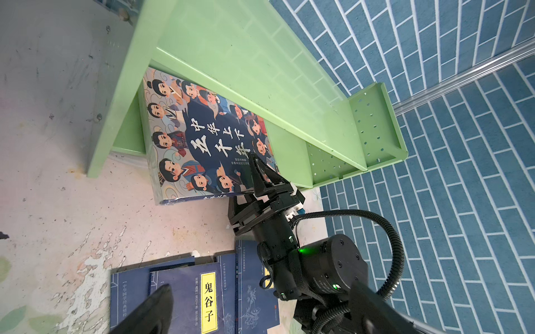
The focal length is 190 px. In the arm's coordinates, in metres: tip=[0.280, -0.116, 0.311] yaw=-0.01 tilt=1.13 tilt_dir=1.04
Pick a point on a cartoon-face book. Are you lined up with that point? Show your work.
Cartoon-face book: pixel (202, 144)
Spot straight below the gripper: (114, 282)
Offset right in the image ≈ 0.026 m
Offset up in the image ≈ 0.164 m
Image right, in the arm's axes = (cos(yaw), sin(yaw)) = (cos(-0.01), sin(-0.01)) = (1.000, -0.010)
Image up, in the arm's axes = (-sin(yaw), cos(yaw)) = (0.010, 1.000)
Move = offset right × image right + offset up × image up = 0.026 × (1.000, -0.010) + 0.164 × (0.010, 1.000) = (0.028, 0.164) m
New position = tip + move = (0.280, -0.116) + (0.028, 0.164) = (0.308, 0.048) m
Length of the move = √(0.028² + 0.164²) = 0.166 m
Lined up (within 0.02 m)? 0.166 ≥ 0.02, so no
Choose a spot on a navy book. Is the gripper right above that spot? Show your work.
Navy book: pixel (185, 294)
Spot straight below the gripper: (114, 282)
Offset right in the image ≈ 0.109 m
Offset up in the image ≈ -0.020 m
Image right, in the arm's axes = (cos(yaw), sin(yaw)) = (cos(-0.01), sin(-0.01)) = (1.000, -0.010)
Image up, in the arm's axes = (-sin(yaw), cos(yaw)) = (0.010, 1.000)
Move = offset right × image right + offset up × image up = 0.109 × (1.000, -0.010) + (-0.020) × (0.010, 1.000) = (0.109, -0.021) m
New position = tip + move = (0.280, -0.116) + (0.109, -0.021) = (0.389, -0.137) m
Length of the move = √(0.109² + (-0.021)²) = 0.111 m
Lined up (within 0.02 m)? 0.111 ≥ 0.02, so no
